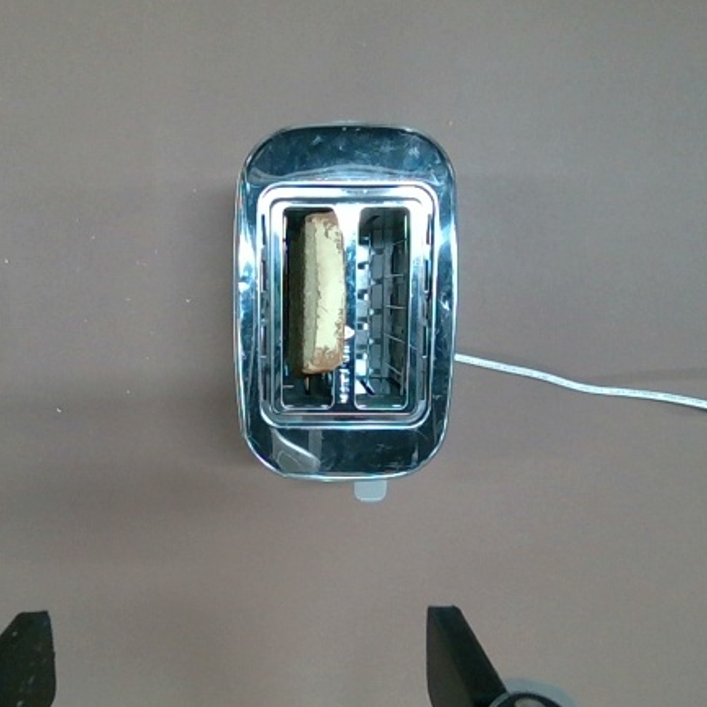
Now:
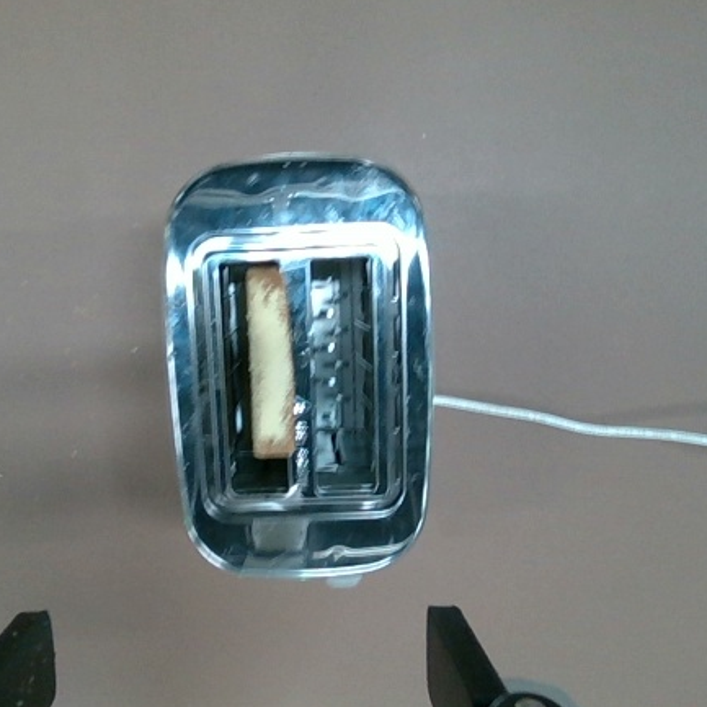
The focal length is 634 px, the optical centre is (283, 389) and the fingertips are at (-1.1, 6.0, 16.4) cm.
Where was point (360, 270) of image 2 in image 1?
[392, 231]
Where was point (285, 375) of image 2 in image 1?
[339, 294]
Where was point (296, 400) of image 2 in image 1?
[345, 322]
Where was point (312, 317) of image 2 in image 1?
[356, 264]
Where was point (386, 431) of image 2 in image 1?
[415, 356]
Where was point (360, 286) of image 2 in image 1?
[391, 246]
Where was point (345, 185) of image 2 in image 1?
[391, 148]
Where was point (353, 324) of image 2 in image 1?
[384, 277]
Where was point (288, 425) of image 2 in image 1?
[338, 339]
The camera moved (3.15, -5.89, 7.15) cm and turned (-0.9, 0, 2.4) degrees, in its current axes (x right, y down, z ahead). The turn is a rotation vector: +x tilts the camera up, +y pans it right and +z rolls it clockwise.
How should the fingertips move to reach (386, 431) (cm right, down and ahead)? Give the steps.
Same point in image 1: (415, 356)
Lens distortion: small
Corrected for the turn = (415, 356) rotated by (0.9, 0, -2.4) degrees = (413, 341)
Shift in y = 341 - 431 = -90 px
Pixels from centre = 341 - 389 = -48 px
Depth = (focal length * move down - pixels from centre * move ahead) / shift = (634 * (-5.89) - (-48) * 7.15) / (-90) = (-3734.26 - (-343.2)) / (-90) = -3391.06 / (-90) = 37.7 cm
Right of the camera = (x - centre x) * depth / focal length = (386 - 283) * 37.7 / 634 = 6.1 cm
Down from the camera = (y - centre y) * depth / focal length = (431 - 389) * 37.7 / 634 = 2.5 cm
From the fingertips = (right, down, depth) - fingertips = (6.1, 2.5, 37.7) - (-1.1, 6.0, 16.4) = (7.2, -3.5, 21.3) cm
Between the fingers? no
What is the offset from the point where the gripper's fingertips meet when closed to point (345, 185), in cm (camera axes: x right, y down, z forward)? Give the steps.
Same point in image 1: (391, 148)
Lens distortion: small
Corrected for the turn = (391, 148) rotated by (0.9, 0, -2.4) degrees = (381, 132)
Shift in y = 132 - 185 = -53 px
Pixels from centre = 132 - 389 = -257 px
Depth = (focal length * move down - pixels from centre * move ahead) / shift = (634 * (-5.89) - (-257) * 7.15) / (-53) = (-3734.26 - (-1837.55)) / (-53) = -1896.71 / (-53) = 35.8 cm
Right of the camera = (x - centre x) * depth / focal length = (345 - 283) * 35.8 / 634 = 3.5 cm
Down from the camera = (y - centre y) * depth / focal length = (185 - 389) * 35.8 / 634 = -11.5 cm
From the fingertips = (right, down, depth) - fingertips = (3.5, -11.5, 35.8) - (-1.1, 6.0, 16.4) = (4.6, -17.5, 19.4) cm
Between the fingers? no
